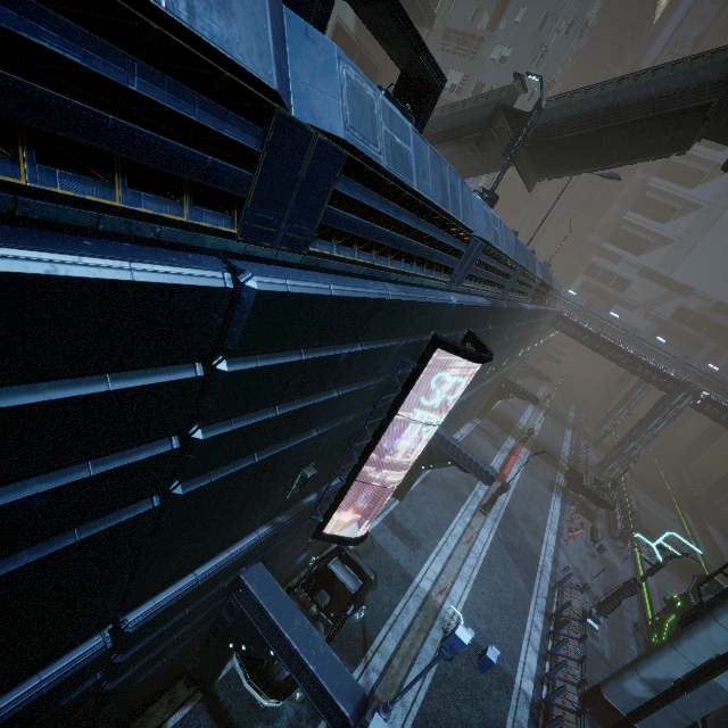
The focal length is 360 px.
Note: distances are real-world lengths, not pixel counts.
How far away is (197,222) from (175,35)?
3.83ft

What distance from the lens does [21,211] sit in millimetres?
2152

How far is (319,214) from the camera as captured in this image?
4023mm

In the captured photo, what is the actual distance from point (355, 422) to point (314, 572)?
720 cm

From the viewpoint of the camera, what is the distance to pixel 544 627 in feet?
56.6

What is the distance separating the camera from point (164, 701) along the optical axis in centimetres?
945

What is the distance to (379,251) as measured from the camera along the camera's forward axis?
18.4 feet

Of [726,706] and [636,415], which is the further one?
[636,415]

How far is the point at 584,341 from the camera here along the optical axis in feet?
119

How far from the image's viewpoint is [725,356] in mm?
60219

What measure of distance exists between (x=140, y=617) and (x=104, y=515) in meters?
3.34

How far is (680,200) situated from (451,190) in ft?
259

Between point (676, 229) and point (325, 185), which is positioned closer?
point (325, 185)

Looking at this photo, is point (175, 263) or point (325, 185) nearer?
point (175, 263)

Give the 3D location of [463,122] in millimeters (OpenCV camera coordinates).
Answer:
(4358, -10583, 15938)

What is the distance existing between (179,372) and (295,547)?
29.7ft

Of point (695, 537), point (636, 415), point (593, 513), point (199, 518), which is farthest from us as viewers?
point (636, 415)

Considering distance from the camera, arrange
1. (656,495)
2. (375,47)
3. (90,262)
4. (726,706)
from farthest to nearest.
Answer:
(656,495), (375,47), (726,706), (90,262)

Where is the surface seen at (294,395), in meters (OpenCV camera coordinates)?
(-0.98, 0.44, 5.11)

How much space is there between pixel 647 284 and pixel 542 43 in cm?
4941

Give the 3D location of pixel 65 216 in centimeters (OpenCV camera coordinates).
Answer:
(-191, -94, 233)

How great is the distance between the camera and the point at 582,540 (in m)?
25.3

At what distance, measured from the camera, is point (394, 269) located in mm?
6051
